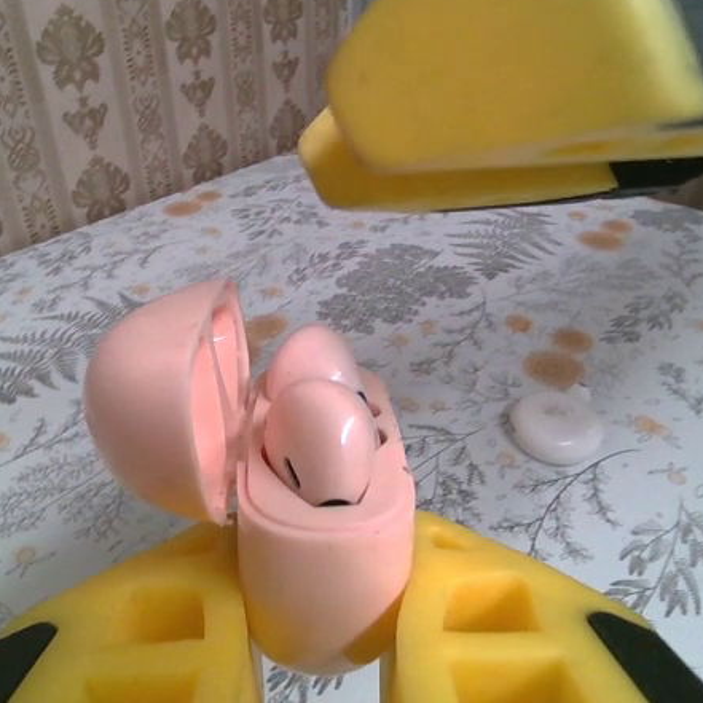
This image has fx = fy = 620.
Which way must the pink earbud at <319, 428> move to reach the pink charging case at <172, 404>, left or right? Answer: left
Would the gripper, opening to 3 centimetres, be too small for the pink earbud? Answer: No
